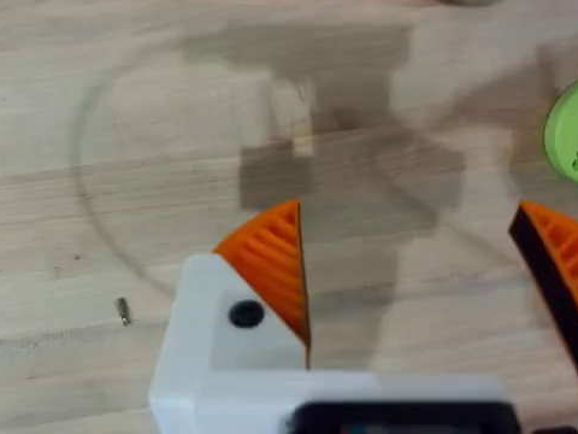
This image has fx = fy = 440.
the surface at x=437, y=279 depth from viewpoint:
0.411 meters.
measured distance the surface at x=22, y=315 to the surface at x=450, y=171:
0.408 meters.
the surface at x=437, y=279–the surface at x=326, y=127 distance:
0.178 meters.
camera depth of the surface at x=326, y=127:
0.365 meters.
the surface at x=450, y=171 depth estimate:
0.380 meters.
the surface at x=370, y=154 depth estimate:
0.373 meters.
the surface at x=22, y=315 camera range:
0.407 meters.
